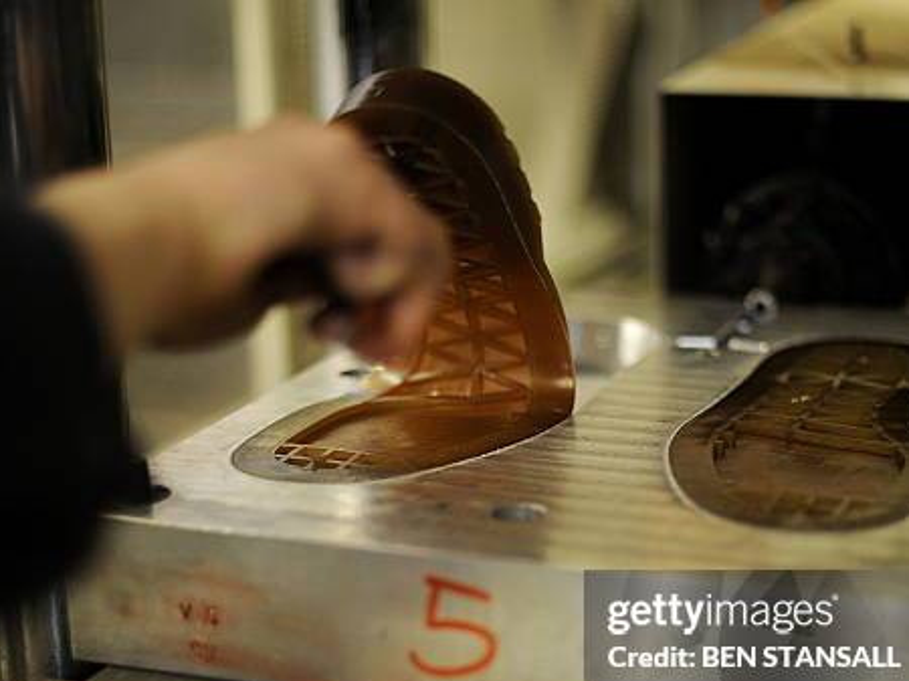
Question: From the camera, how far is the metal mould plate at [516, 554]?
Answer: 1.22 meters

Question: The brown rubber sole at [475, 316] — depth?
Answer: 1.42 meters

